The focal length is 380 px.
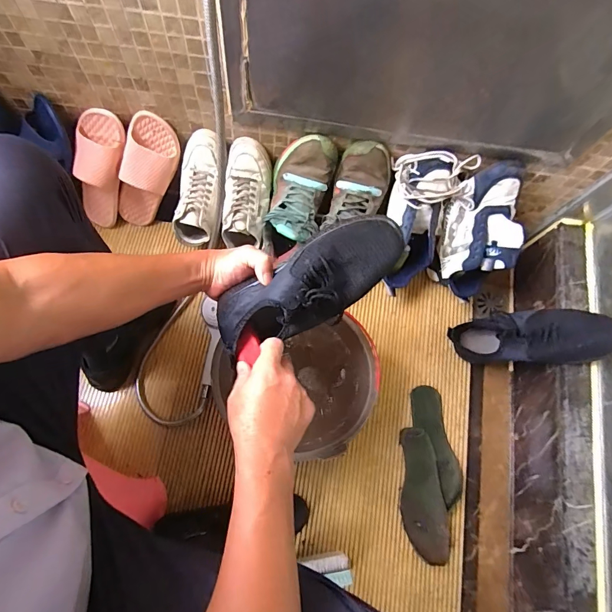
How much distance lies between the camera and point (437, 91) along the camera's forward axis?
623 millimetres

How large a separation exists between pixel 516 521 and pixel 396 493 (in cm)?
23.3

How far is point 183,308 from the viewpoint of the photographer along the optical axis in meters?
0.821

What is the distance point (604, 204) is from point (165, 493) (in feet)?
3.282

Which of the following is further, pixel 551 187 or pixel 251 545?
pixel 551 187

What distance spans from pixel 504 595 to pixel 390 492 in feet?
0.880

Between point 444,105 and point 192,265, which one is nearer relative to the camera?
point 192,265

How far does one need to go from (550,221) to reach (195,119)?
0.752m

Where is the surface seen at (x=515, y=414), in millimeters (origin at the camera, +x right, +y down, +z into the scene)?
(428, 231, 833)

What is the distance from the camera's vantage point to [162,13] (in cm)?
52.9

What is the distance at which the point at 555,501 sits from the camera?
676 mm

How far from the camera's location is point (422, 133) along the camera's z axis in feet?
2.249

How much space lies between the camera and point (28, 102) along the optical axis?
0.707 metres

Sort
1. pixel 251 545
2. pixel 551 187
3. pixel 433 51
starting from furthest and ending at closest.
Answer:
pixel 551 187, pixel 433 51, pixel 251 545

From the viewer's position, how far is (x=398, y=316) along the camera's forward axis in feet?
2.869

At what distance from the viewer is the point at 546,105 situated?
62.8 centimetres

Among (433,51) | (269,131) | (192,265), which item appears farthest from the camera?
(269,131)

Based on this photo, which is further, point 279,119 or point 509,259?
point 509,259

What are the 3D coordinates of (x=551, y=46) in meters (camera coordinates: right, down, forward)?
(0.313, -0.337, 0.547)

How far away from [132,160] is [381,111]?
46.9 centimetres

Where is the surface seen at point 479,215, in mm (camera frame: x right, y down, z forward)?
(312, -165, 746)

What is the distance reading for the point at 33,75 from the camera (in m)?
0.653

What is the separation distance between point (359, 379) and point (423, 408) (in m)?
0.193
